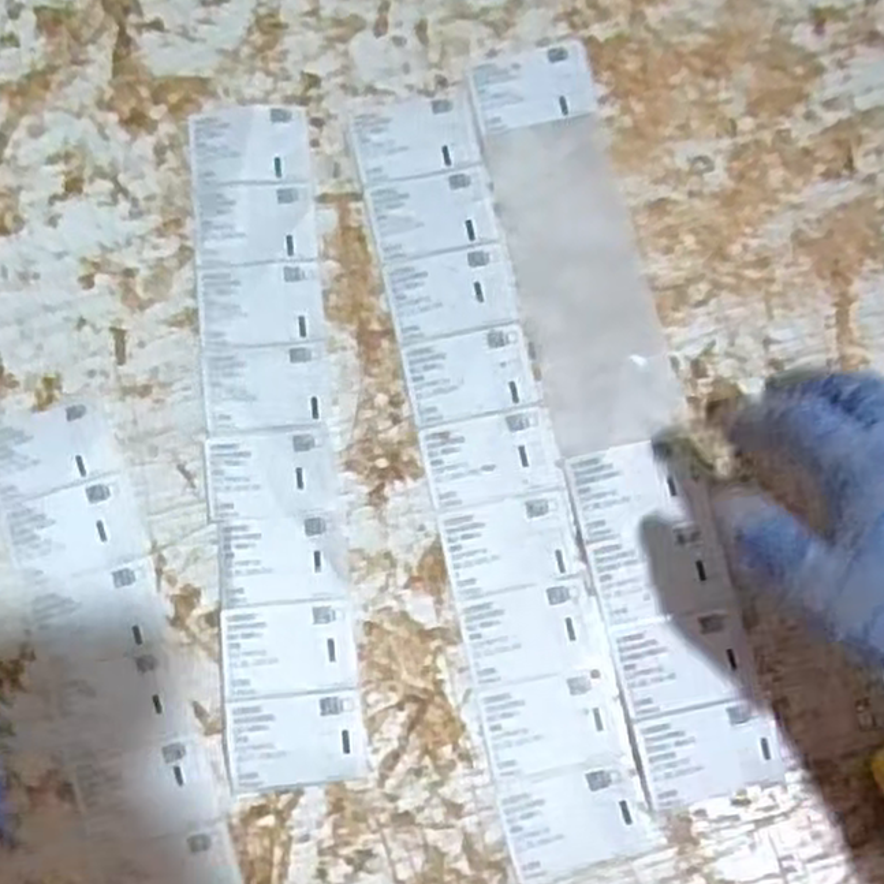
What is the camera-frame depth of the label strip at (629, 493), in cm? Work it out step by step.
Edges: (527, 55), (722, 795)
True size parallel to the image plane ~ 36.1 cm
Apparent size = sqrt((722 - 527)**2 + (795 - 55)**2) = 765 px
Focal length ~ 1070 px
Depth = focal length * true size / apparent size = 1070 * 36.1 / 765 = 50.5 cm
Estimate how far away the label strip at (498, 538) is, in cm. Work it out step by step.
Edges: (408, 104), (588, 868)
True size parallel to the image plane ~ 36.0 cm
Apparent size = sqrt((588 - 408)**2 + (868 - 104)**2) = 785 px
Depth = focal length * true size / apparent size = 1070 * 36.0 / 785 = 49.1 cm
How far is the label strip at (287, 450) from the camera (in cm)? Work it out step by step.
Edges: (234, 106), (301, 785)
True size parallel to the image plane ~ 31.5 cm
Apparent size = sqrt((301 - 234)**2 + (785 - 106)**2) = 682 px
Depth = focal length * true size / apparent size = 1070 * 31.5 / 682 = 49.4 cm
